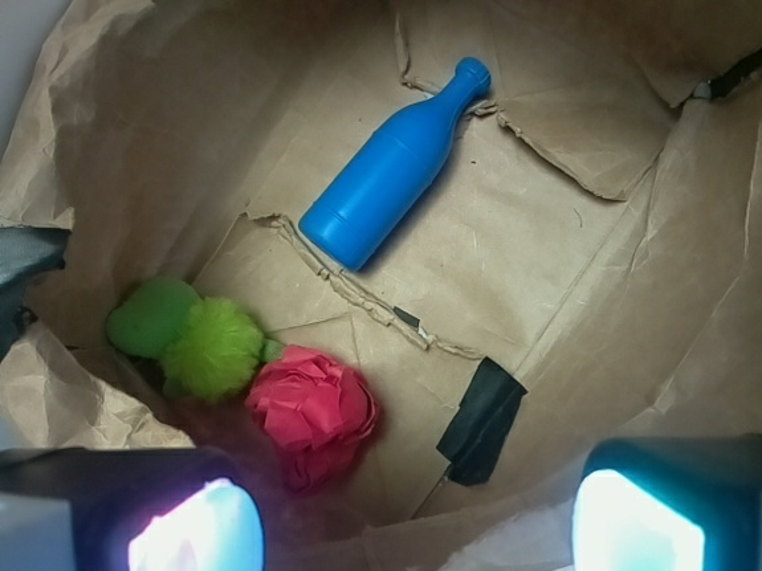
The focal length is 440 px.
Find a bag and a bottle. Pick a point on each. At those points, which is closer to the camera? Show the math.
Bag: pixel (742, 239), depth: about 13.7 cm
Bottle: pixel (388, 166), depth: about 18.4 cm
Comparison: 13.7 < 18.4
Closer to the camera: bag
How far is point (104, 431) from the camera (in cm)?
10.9
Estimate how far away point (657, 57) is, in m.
0.18
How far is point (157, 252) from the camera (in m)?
0.20
